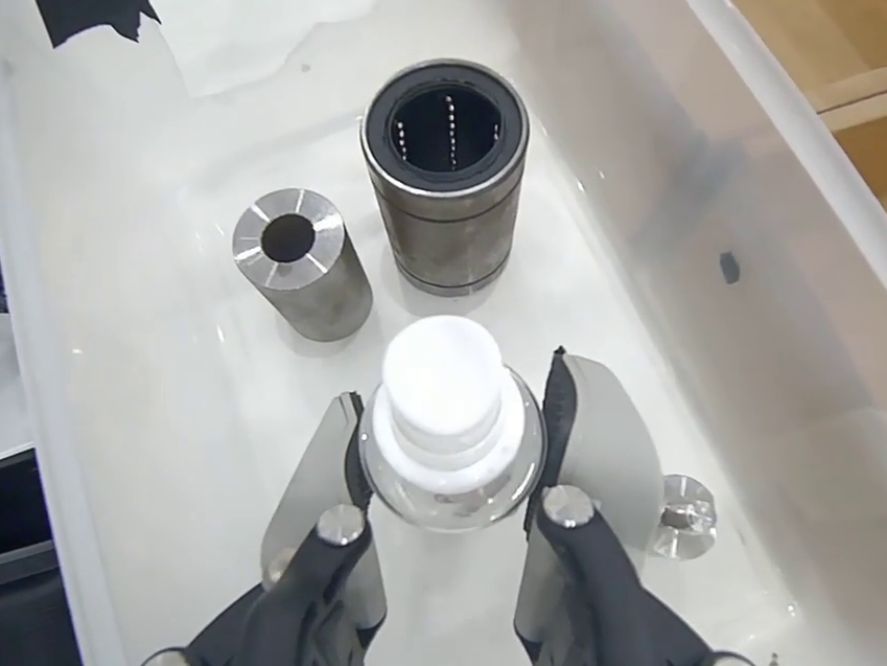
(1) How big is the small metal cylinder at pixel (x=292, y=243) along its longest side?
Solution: Roughly 2.3 inches at its longest.
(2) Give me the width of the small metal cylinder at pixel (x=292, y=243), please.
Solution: roughly 1.3 inches
